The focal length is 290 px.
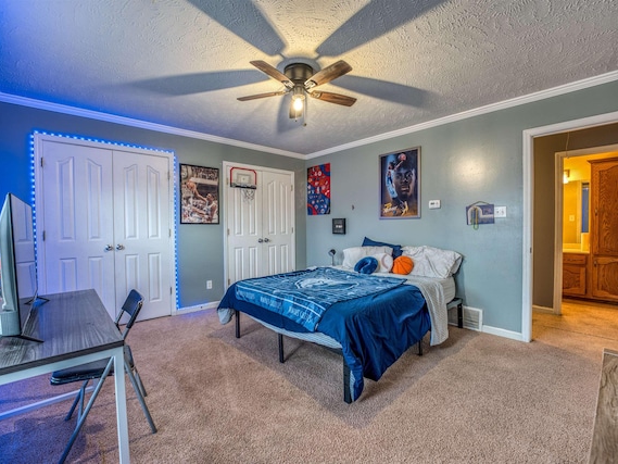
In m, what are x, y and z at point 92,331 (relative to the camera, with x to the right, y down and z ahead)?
(-1.02, 0.47, 1.37)

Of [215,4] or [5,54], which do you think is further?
[5,54]

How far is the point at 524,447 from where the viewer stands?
1.63 m

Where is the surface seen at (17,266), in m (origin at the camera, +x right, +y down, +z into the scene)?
(-1.32, 0.16, 1.31)

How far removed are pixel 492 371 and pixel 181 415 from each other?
7.98 feet

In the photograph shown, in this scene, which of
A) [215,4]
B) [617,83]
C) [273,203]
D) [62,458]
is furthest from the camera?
[273,203]

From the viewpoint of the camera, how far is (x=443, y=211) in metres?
3.71

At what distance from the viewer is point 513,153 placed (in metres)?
3.14

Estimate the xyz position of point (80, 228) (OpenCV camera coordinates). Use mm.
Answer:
(-2627, -39, 3329)

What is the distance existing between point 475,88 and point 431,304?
83.7 inches

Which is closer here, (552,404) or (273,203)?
(552,404)

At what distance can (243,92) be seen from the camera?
286 centimetres

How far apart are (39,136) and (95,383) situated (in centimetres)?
263

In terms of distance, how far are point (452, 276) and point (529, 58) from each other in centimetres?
228

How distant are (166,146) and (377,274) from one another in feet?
10.7

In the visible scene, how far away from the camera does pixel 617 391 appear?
80cm

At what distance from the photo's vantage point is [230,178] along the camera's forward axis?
14.7ft

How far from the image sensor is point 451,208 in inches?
143

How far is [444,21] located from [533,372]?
2.76 m

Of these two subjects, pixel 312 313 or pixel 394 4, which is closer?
pixel 394 4

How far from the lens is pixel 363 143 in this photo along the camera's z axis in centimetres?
455

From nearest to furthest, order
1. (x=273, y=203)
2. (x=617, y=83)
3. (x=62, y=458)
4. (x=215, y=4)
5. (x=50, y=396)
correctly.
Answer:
(x=62, y=458) < (x=215, y=4) < (x=50, y=396) < (x=617, y=83) < (x=273, y=203)

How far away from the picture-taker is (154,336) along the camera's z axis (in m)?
3.23
